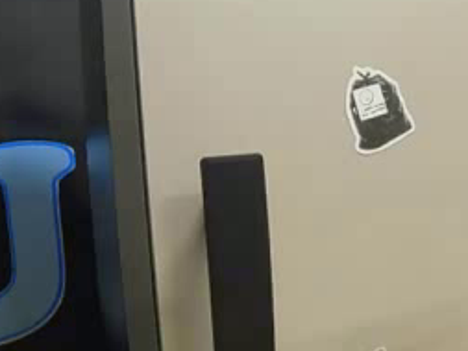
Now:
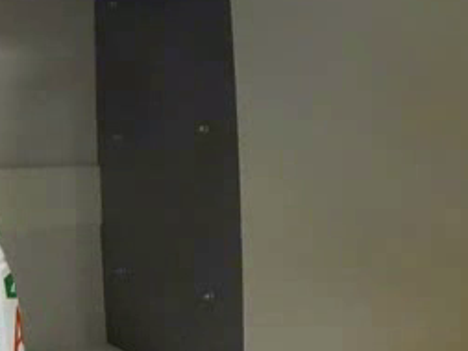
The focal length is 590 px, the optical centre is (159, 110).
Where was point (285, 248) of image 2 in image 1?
out of view
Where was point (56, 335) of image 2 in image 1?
hidden
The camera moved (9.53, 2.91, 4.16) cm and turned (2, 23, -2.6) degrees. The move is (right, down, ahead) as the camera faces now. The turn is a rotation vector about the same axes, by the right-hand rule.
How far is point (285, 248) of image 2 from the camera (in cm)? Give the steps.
Match in image 1: out of view, so can't triangulate
Depth ≈ 39.6 cm
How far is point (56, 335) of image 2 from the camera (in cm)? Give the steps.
Match in image 1: hidden, so can't triangulate
Depth ≈ 62.0 cm
